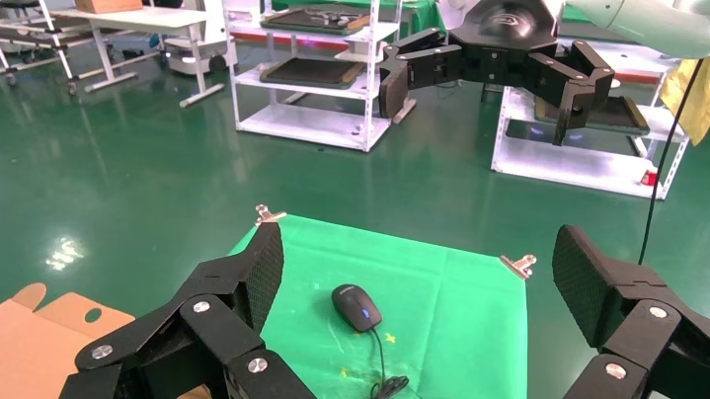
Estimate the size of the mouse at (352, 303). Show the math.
Real size ~ 9.2 cm
Opposite edges: (340, 285), (370, 328)
Size in the image = sqrt((370 - 340)**2 + (328 - 285)**2) = 52 px
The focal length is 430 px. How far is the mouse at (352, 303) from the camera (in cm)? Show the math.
Depth = focal length * real size / size in the image = 430 * 9.2 / 52 = 76.1 cm
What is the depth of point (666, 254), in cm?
178.6
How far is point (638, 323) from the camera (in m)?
0.099
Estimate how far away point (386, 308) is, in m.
0.750
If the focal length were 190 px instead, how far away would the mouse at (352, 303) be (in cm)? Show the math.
Depth = focal length * real size / size in the image = 190 * 9.2 / 52 = 33.6 cm
